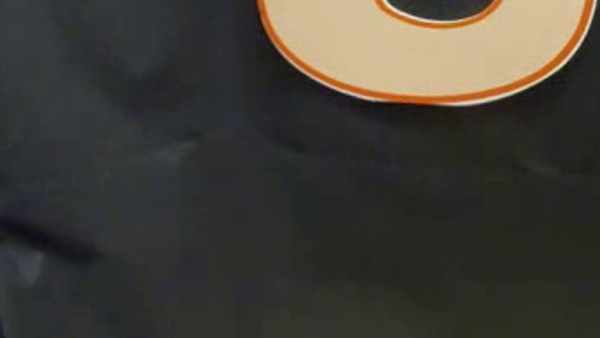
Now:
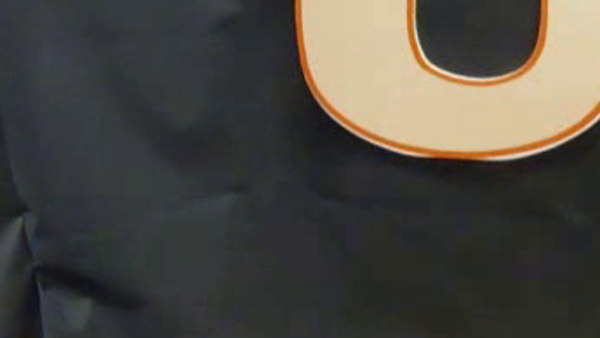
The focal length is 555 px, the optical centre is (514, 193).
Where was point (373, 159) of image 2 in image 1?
[331, 105]
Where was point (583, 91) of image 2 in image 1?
[549, 34]
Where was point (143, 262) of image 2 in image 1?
[98, 214]
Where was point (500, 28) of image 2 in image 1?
out of view
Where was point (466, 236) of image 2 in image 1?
[425, 187]
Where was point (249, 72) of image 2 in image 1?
[208, 17]
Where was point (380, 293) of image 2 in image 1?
[336, 247]
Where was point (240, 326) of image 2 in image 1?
[196, 281]
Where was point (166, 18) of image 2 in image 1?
out of view
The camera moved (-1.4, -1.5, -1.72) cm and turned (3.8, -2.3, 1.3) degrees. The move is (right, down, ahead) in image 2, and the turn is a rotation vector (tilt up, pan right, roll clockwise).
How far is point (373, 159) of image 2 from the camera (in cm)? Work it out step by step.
Same point in image 1: (331, 105)
Lens distortion: too large to triangulate
Depth by eye ≈ 44.3 cm
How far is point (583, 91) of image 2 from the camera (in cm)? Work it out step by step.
Same point in image 1: (549, 34)
Lens distortion: too large to triangulate
Depth by eye ≈ 41.4 cm
